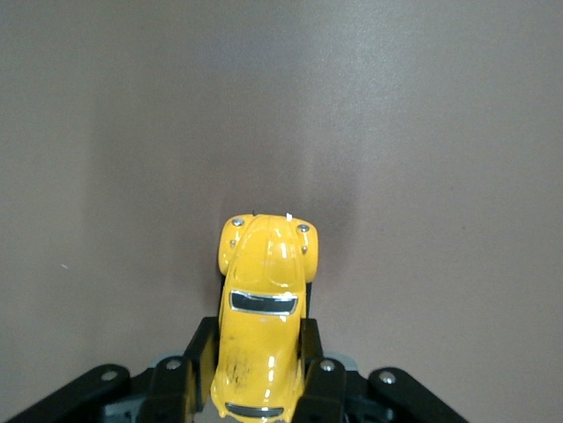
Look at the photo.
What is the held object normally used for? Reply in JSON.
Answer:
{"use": "playing"}
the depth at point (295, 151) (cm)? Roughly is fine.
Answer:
18cm
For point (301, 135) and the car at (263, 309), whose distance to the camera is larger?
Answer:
point (301, 135)
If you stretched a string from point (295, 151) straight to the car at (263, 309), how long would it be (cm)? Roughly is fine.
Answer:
8cm
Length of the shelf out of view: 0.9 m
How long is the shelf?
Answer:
0.9 m
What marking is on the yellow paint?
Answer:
There are dark scuff marks on the yellow paint.
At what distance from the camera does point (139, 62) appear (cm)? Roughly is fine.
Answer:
18cm
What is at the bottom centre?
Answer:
It is a yellow toy car held between the gripper's fingers.
